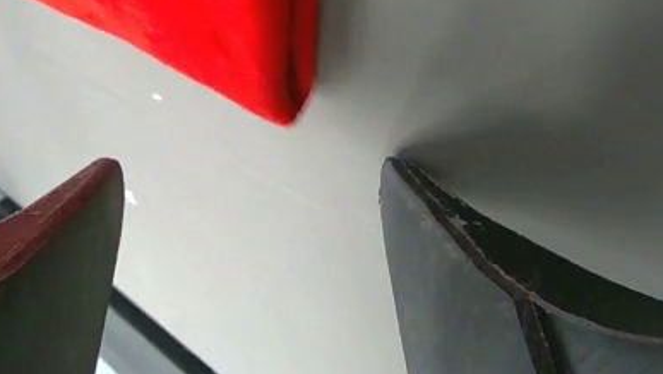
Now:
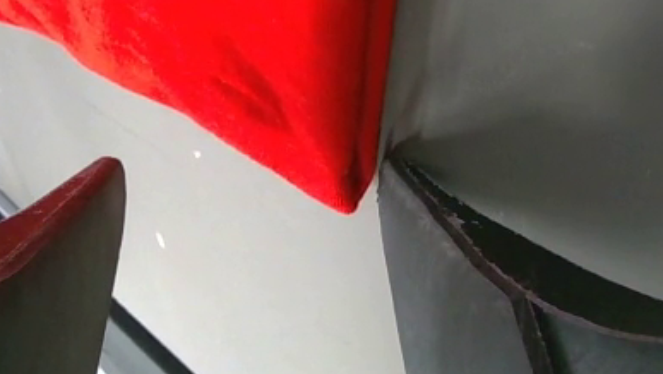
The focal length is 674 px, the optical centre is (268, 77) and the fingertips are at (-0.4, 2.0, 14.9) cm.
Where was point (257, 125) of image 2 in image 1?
[197, 45]
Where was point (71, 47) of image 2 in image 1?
out of view
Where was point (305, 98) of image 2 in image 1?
[240, 9]
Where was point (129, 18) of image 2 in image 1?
out of view
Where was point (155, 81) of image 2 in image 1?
[88, 1]
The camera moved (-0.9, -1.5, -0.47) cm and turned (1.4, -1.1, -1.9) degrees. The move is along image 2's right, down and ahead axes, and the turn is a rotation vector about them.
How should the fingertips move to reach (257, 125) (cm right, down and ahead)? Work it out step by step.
Same point in image 1: (197, 45)
Lens distortion: small
Corrected for the turn = (197, 45) rotated by (-1.4, 1.1, 1.9) degrees = (211, 59)
Shift in y = 59 − 125 = -66 px
Pixels from centre = 59 − 77 = -18 px
Depth = (focal length × move down − pixels from centre × move ahead) / shift = (674 × (-1.5) − (-18) × (-0.47)) / (-66) = (-1011 − 8.46) / (-66) = -1019.46 / (-66) = 15.4 cm
Right of the camera = (x − centre x) × depth / focal length = (257 − 268) × 15.4 / 674 = -0.3 cm
Down from the camera = (y − centre y) × depth / focal length = (125 − 77) × 15.4 / 674 = 1.1 cm
From the fingertips = (right, down, depth) − fingertips = (-0.3, 1.1, 15.4) − (-0.4, 2.0, 14.9) = (0.1, -0.9, 0.5) cm
Between the fingers? maybe
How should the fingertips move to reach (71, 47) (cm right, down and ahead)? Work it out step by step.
Same point in image 1: out of view, so can't triangulate
Depth ≈ 18.9 cm
Right of the camera = (x − centre x) × depth / focal length = (71 − 268) × 18.9 / 674 = -5.5 cm
Down from the camera = (y − centre y) × depth / focal length = (47 − 77) × 18.9 / 674 = -0.8 cm
From the fingertips = (right, down, depth) − fingertips = (-5.5, -0.8, 18.9) − (-0.4, 2.0, 14.9) = (-5.1, -2.8, 4.0) cm
Between the fingers? no
